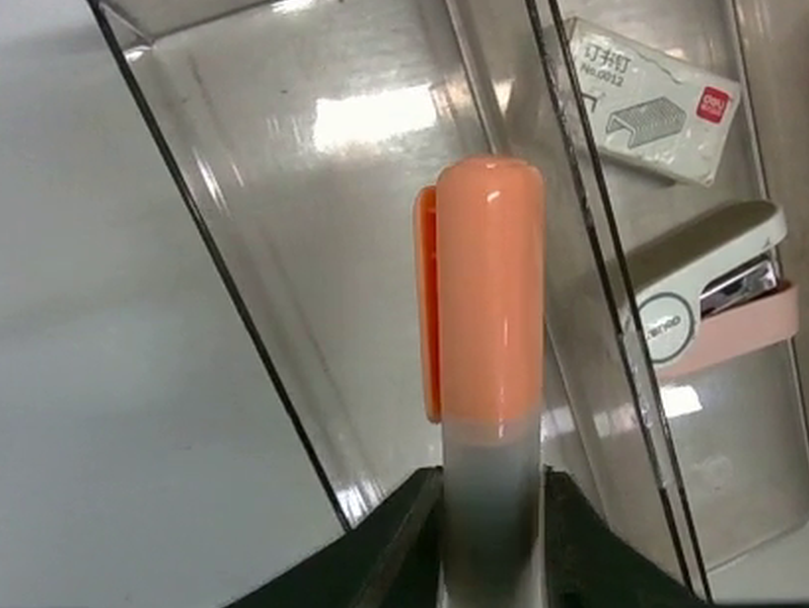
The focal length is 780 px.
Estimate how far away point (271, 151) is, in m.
0.20
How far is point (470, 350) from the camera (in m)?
0.12
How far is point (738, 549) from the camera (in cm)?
28.9
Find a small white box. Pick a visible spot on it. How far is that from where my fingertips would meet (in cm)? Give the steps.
Where the fingertips would meet: at (487, 484), depth ≈ 14.9 cm
Small white box: at (661, 111), depth ≈ 21.2 cm
Ahead = object depth - fingertip depth = 21.2 - 14.9 = 6.3 cm
Right of the fingertips ≈ 4.5 cm
Down from the fingertips ≈ -9.5 cm
Straight-line distance = sqrt(ahead^2 + right^2 + down^2) = sqrt(6.3^2 + 4.5^2 + (-9.5)^2) = 12.3 cm
